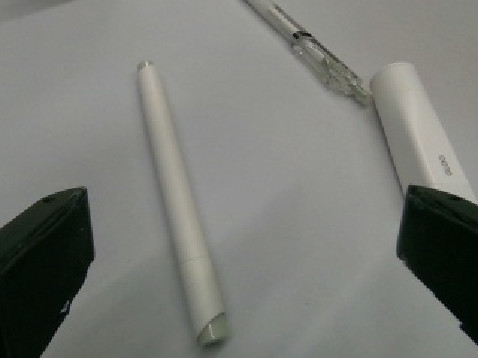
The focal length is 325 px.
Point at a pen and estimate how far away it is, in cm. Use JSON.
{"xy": [178, 197], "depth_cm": 14.5}
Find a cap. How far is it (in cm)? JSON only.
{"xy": [417, 127], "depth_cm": 15.5}
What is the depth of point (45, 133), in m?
0.164
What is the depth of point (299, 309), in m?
0.125
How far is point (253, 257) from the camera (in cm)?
13.6
